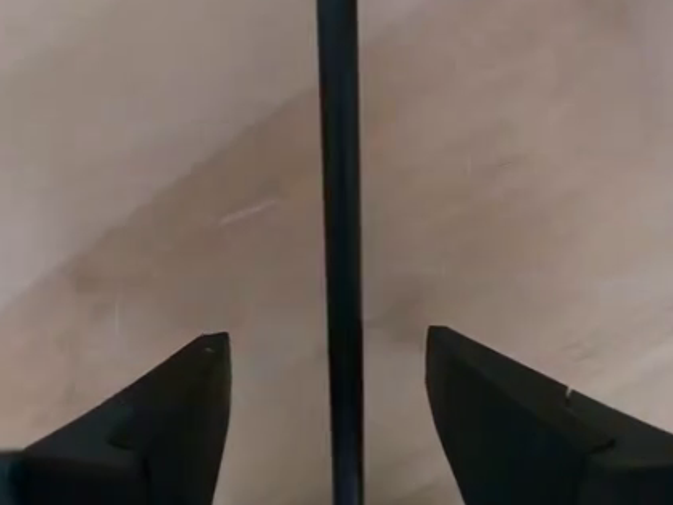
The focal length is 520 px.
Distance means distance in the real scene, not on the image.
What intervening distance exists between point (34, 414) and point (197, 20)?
9.6cm

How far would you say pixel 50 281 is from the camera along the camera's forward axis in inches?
4.18

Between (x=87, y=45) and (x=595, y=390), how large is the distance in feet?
0.452

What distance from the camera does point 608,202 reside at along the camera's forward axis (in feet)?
0.386

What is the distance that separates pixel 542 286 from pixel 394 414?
0.150 feet

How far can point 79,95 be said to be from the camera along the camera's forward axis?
0.095m

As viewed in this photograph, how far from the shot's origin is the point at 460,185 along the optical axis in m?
0.111

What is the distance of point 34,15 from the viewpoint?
0.090 meters

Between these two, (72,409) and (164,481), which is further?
(72,409)

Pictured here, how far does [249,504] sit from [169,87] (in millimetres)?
104

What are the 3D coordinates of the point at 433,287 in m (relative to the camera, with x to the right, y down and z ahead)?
(0.021, 0.008, 0.118)

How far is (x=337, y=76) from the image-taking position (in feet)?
0.325

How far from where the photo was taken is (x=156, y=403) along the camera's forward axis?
6.9 centimetres

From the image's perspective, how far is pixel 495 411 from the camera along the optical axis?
0.264 ft

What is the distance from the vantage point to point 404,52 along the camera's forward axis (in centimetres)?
10.0

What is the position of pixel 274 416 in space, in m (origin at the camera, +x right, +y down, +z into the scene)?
(-0.015, 0.040, 0.124)

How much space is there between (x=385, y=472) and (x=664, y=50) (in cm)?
11.2

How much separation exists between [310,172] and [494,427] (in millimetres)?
58

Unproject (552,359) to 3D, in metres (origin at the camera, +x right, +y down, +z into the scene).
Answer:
(0.051, 0.026, 0.129)

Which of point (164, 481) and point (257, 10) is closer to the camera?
point (164, 481)

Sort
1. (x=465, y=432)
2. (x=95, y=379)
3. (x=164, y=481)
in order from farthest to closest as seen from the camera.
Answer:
(x=95, y=379) → (x=465, y=432) → (x=164, y=481)

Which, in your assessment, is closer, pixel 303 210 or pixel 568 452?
pixel 568 452

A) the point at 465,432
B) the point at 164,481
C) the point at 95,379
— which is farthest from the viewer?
the point at 95,379
